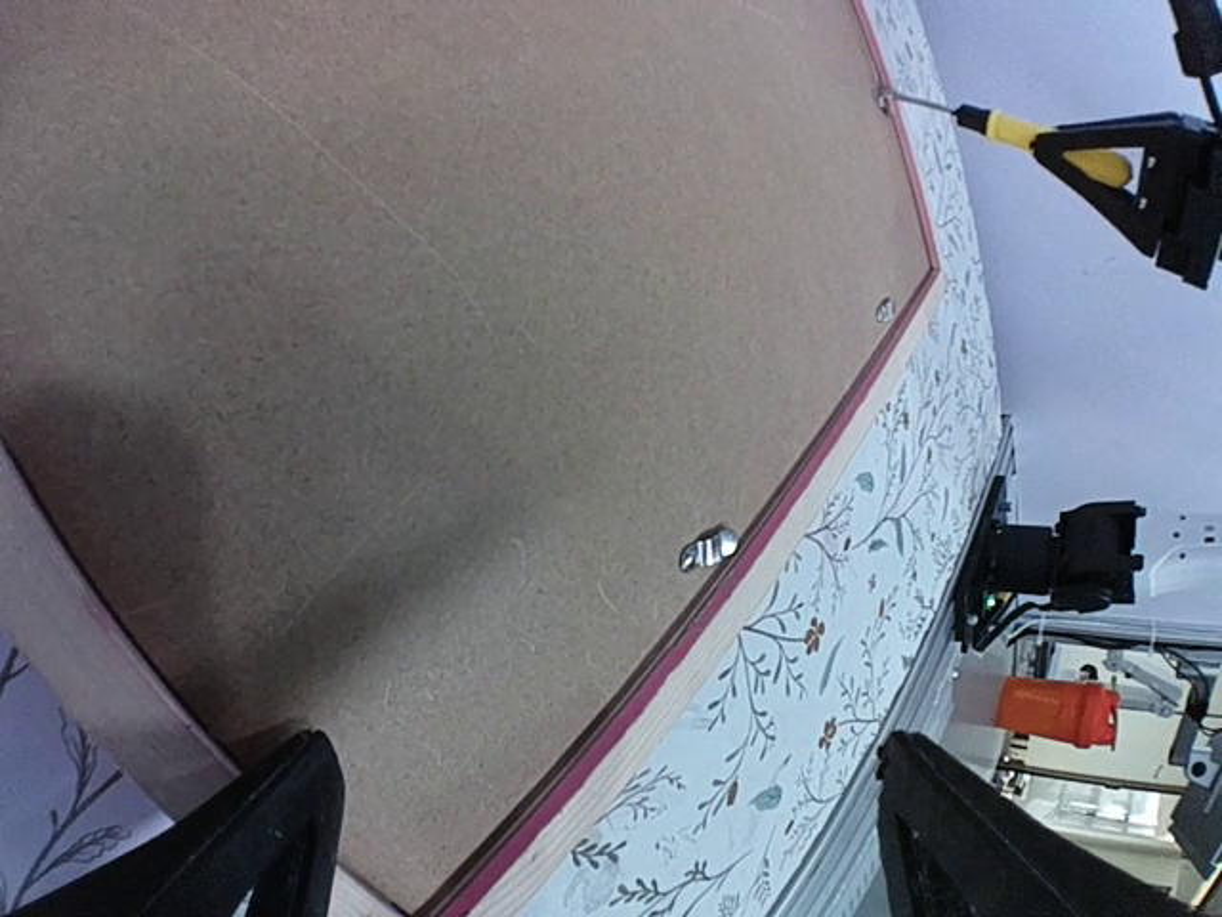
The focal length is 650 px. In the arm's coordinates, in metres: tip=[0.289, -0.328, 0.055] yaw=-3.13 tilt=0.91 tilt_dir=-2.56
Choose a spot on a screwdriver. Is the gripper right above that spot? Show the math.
Screwdriver: at (1104, 167)
Going straight down, the gripper lands at: (458, 707)
Gap right in the picture ≈ 0.273 m
Gap up in the picture ≈ 0.189 m
Picture right, in the arm's axes = (cos(yaw), sin(yaw)) = (cos(-3.13), sin(-3.13)) = (-1.000, -0.012)
Picture up, in the arm's axes = (-sin(yaw), cos(yaw)) = (0.012, -1.000)
Move = gap right × picture right + gap up × picture up = 0.273 × (-1.000, -0.012) + 0.189 × (0.012, -1.000) = (-0.271, -0.192) m
Goal = tip + move = (0.289, -0.328) + (-0.271, -0.192) = (0.018, -0.520) m
Distance to move = √((-0.271)² + (-0.192)²) = 0.332 m
Lined up (within 0.02 m)? 0.332 ≥ 0.02, so no
